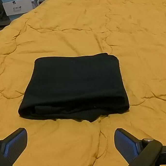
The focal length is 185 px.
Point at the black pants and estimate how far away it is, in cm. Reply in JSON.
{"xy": [74, 87], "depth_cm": 42.3}
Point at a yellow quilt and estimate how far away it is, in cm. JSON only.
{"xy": [154, 27], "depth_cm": 63.4}
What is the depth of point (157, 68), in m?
0.469
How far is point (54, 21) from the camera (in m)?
0.747
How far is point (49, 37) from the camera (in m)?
0.667
